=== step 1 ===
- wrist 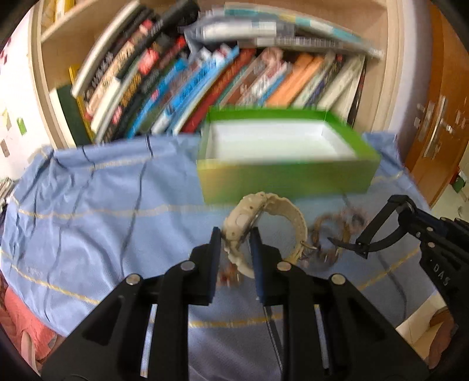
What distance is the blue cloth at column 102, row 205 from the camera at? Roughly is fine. 26 centimeters
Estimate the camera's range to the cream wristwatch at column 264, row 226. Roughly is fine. 23 centimeters
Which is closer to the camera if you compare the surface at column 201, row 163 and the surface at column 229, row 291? The surface at column 229, row 291
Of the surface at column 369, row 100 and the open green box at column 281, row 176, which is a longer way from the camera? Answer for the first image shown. The surface at column 369, row 100
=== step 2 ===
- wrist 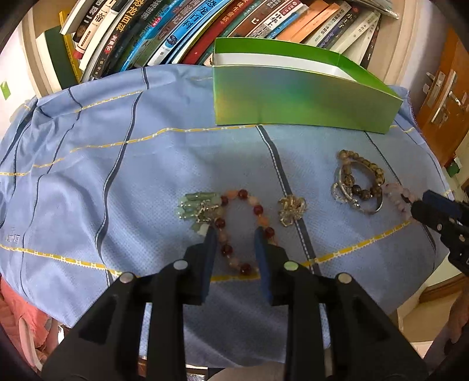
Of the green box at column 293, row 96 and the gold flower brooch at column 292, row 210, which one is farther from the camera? The green box
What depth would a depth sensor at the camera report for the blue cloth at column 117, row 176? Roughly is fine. 15 centimeters
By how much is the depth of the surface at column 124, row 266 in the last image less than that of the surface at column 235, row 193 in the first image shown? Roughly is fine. 13 centimeters
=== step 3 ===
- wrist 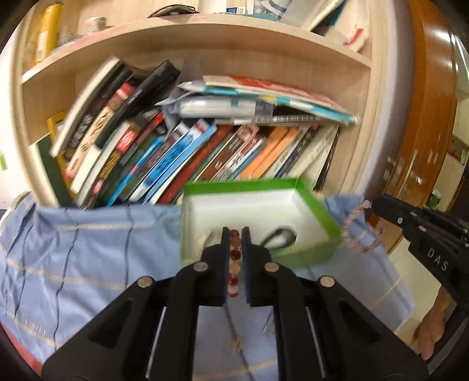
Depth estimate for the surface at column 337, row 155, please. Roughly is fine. 43 centimeters
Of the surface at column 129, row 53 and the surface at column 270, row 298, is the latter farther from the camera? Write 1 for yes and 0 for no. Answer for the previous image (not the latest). 0
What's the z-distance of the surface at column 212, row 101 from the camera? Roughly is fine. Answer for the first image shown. 35 centimeters
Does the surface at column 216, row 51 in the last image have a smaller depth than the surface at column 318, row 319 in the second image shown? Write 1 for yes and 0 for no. 0
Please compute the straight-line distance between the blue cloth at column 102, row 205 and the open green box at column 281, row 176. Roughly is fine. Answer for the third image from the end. 30 centimeters
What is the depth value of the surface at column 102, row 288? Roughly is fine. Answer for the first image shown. 15 centimeters
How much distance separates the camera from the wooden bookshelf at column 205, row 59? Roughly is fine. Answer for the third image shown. 39 centimeters
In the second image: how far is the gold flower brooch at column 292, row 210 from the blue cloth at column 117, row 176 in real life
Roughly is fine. 17 centimeters
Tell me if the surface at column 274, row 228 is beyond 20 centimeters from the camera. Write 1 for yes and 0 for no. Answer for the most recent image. 1
